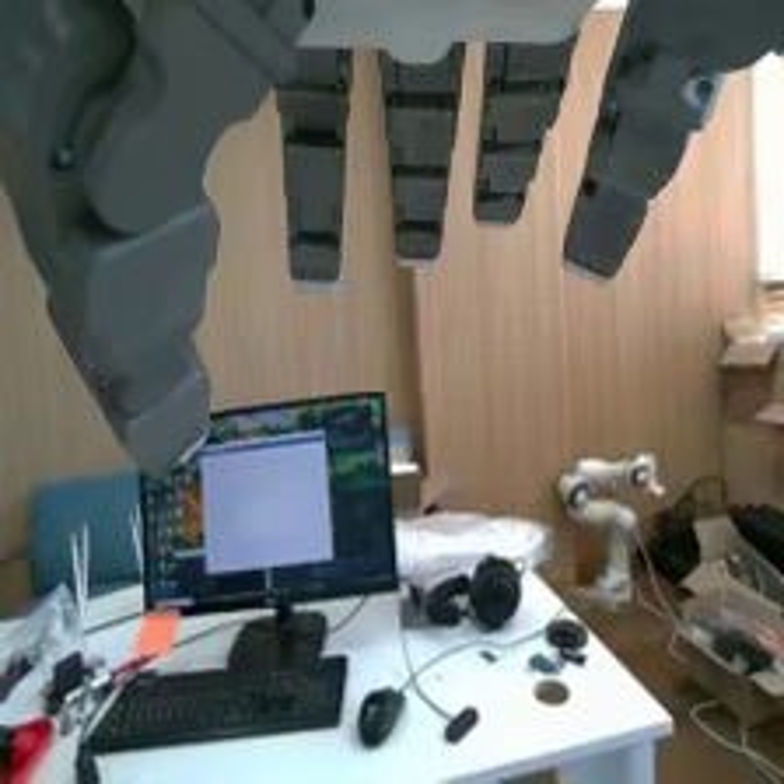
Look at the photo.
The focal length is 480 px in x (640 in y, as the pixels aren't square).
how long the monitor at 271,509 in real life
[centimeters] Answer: About 53.5 centimeters.
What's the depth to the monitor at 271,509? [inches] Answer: About 40.3 inches from the camera.
